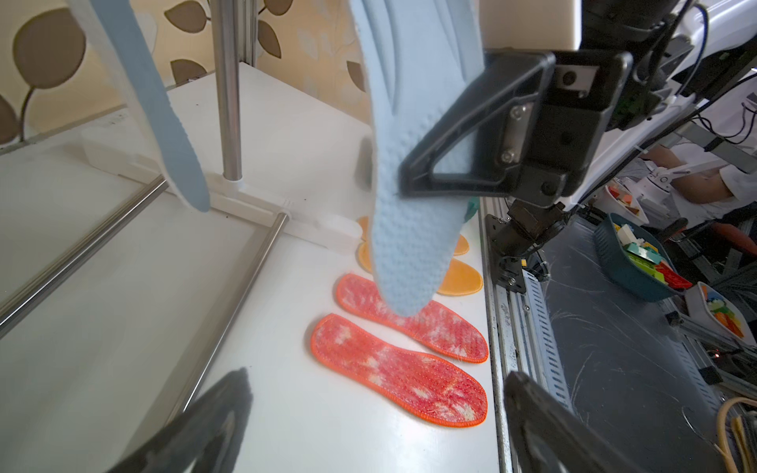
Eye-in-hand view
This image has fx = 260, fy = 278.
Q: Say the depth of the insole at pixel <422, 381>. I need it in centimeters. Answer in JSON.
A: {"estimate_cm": 33.2}
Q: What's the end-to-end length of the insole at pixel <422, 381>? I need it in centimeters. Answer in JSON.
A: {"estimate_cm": 23.8}
